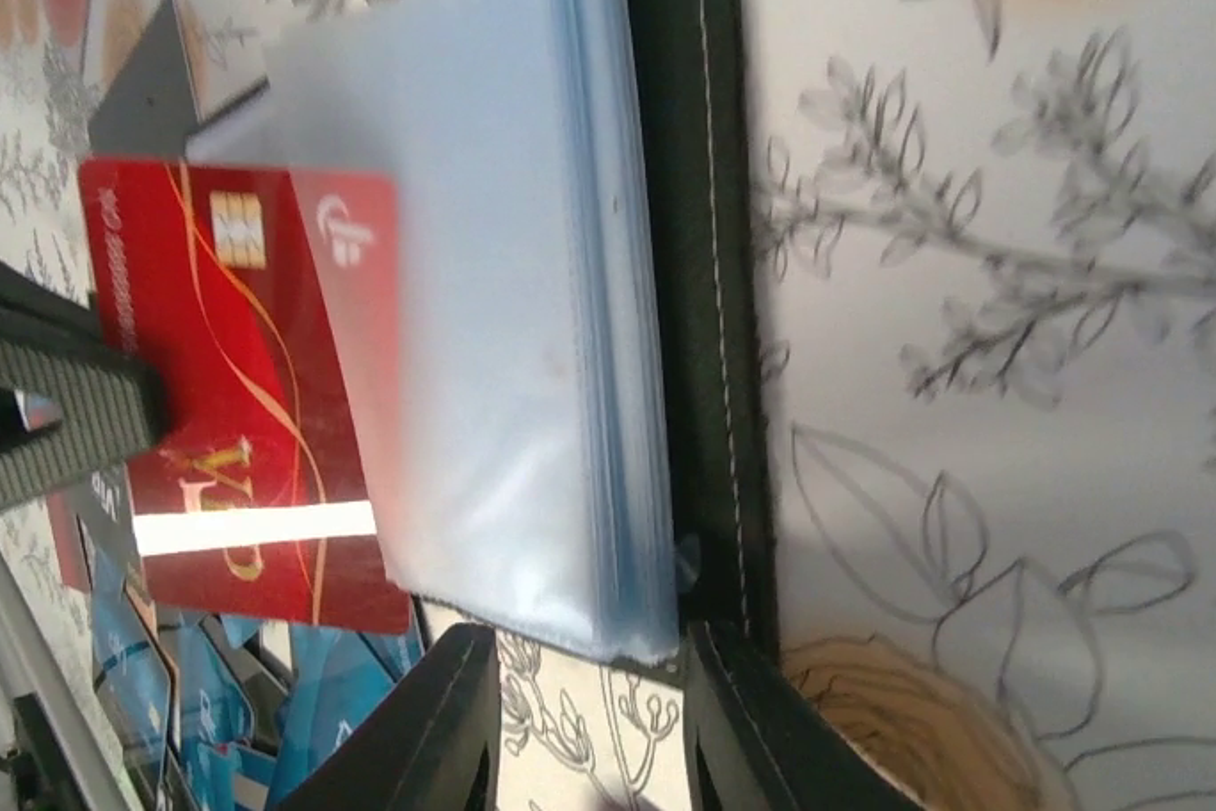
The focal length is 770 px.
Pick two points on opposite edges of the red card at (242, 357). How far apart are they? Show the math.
Physical size ≈ 8.3 cm
Edge pixels: (237, 167), (251, 615)
Apparent size = √((251 − 237)² + (615 − 167)²) = 448 px
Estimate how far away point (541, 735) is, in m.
0.132
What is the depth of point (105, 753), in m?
0.361
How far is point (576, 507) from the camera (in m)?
0.103
